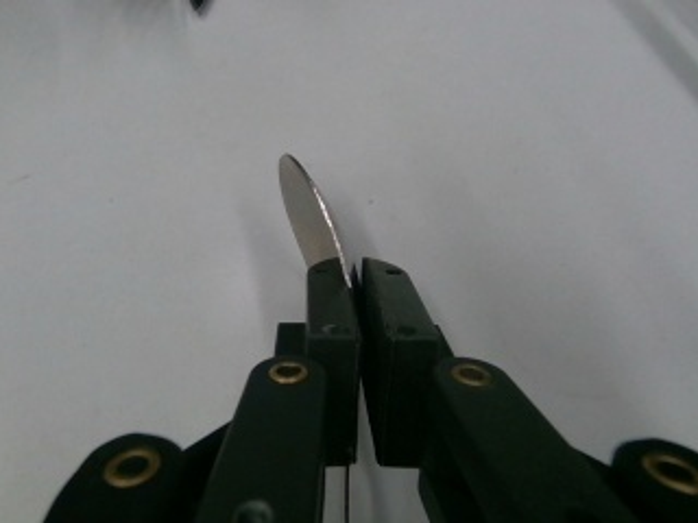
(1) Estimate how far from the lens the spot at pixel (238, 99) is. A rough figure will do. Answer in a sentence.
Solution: The z-distance from the camera to the spot at pixel (238, 99) is 151 mm.
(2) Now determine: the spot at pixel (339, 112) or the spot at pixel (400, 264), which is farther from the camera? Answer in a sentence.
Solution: Of the pair the spot at pixel (339, 112) and the spot at pixel (400, 264), the one farther out is the spot at pixel (339, 112).
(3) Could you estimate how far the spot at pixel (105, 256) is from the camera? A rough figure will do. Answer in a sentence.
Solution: In camera coordinates, the spot at pixel (105, 256) has a depth of 125 mm.
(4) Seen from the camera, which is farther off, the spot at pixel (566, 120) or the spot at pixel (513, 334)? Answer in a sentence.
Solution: Measured from the camera, the farther of the spot at pixel (566, 120) and the spot at pixel (513, 334) is the spot at pixel (566, 120).
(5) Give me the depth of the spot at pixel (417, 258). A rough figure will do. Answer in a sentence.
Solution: The spot at pixel (417, 258) lies at roughly 131 mm from the camera.
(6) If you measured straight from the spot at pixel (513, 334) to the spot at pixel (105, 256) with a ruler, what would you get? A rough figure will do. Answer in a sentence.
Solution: The spot at pixel (513, 334) and the spot at pixel (105, 256) sit about 110 mm from each other.
